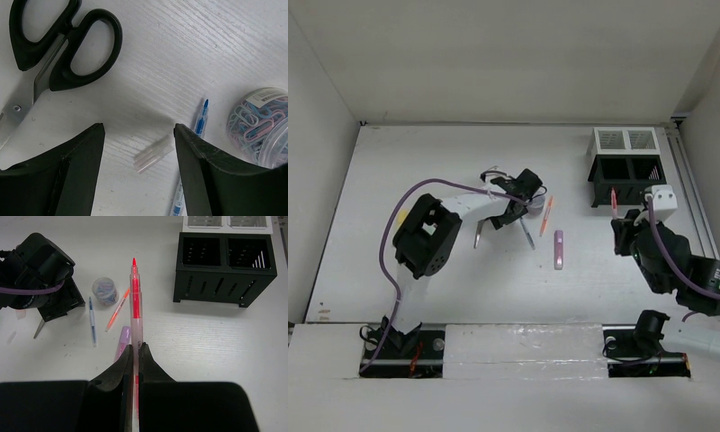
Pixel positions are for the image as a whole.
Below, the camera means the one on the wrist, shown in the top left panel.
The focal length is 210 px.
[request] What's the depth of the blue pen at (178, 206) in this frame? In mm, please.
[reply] That's 178 millimetres.
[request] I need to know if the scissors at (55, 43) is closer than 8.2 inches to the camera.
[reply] Yes
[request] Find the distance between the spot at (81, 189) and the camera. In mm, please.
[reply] Roughly 99 millimetres.
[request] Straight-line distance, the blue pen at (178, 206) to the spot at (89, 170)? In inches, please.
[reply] Roughly 4.0 inches in a straight line.
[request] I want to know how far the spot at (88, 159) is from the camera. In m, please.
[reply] 0.111 metres or so.
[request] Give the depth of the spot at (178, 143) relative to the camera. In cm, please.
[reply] Around 13.1 centimetres.
